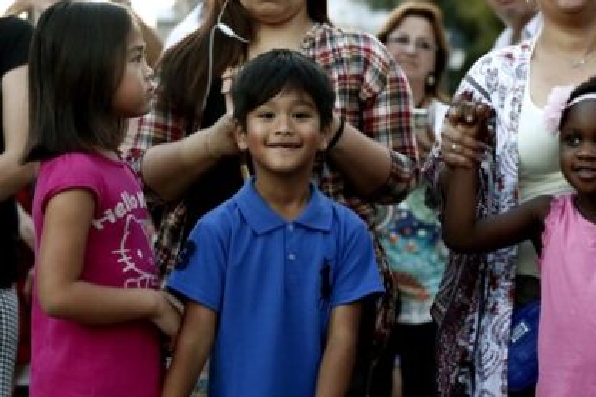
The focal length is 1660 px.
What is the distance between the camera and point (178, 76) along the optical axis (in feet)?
15.8

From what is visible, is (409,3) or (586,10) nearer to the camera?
(586,10)

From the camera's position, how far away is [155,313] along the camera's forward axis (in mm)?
4235

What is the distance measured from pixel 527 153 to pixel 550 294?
452mm

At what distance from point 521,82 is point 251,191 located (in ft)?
3.09

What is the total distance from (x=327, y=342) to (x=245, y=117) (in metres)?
0.61

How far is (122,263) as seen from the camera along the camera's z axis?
4.30m

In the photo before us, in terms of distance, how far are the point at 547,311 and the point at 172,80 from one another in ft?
4.18

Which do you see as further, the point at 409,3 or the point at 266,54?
the point at 409,3

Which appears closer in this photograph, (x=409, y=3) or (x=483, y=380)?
(x=483, y=380)

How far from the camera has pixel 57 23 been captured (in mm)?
4406

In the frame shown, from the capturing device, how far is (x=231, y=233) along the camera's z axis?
13.9 feet

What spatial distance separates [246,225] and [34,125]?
0.64 meters

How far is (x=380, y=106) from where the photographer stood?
478 cm

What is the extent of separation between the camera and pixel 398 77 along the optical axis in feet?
15.8

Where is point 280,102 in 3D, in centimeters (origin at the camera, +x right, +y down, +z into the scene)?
(-4, -24, 421)

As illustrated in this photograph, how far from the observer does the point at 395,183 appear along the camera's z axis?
4.69 metres

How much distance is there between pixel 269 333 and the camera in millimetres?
4179

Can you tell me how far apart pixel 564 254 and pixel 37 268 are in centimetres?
139

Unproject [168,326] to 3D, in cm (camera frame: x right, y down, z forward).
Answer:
(-33, 33, 427)

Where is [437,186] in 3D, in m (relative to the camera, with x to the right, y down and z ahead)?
(0.40, -0.03, 4.83)
